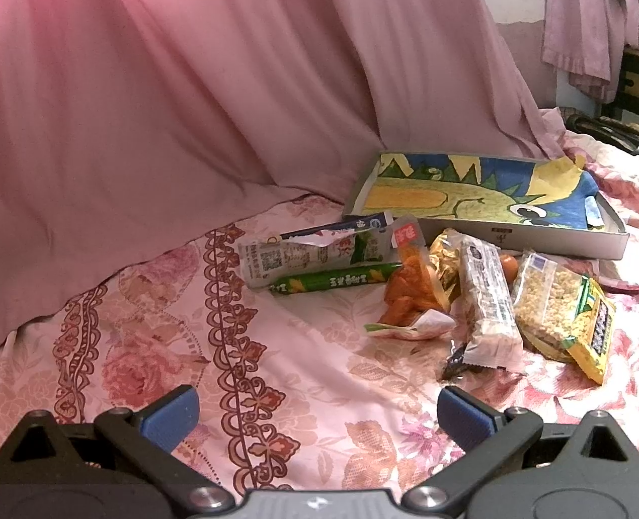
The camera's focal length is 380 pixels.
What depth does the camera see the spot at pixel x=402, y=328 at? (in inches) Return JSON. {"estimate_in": 11.6}
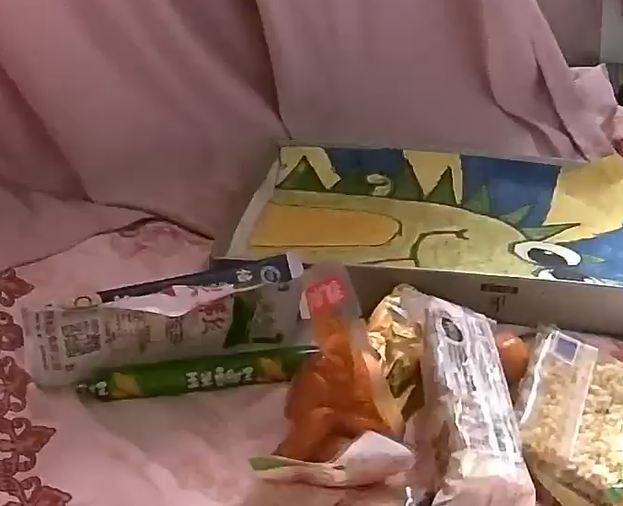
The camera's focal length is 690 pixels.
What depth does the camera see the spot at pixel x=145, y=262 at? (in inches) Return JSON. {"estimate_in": 19.0}
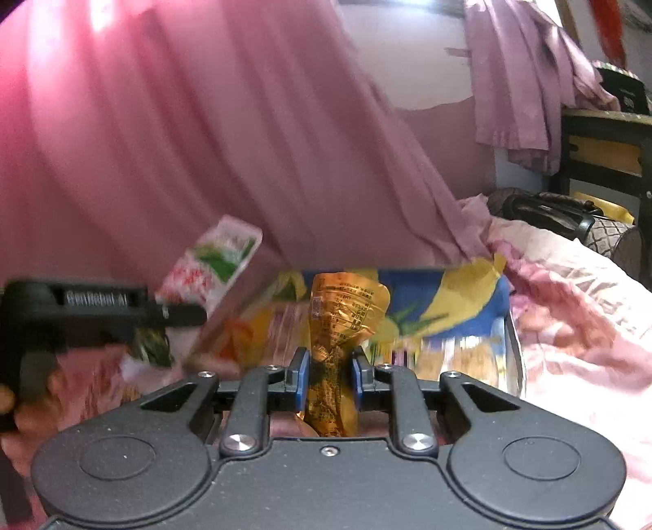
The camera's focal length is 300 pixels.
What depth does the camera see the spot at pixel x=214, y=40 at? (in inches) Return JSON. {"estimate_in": 12.9}
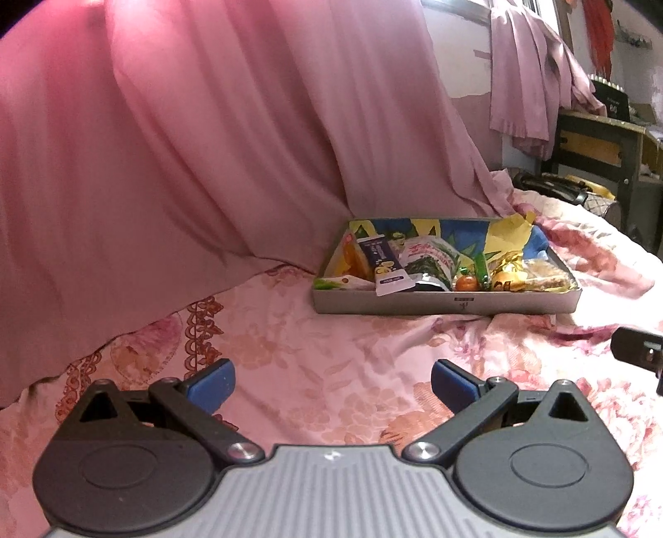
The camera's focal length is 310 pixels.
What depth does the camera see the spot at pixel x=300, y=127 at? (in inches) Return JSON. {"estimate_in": 19.5}
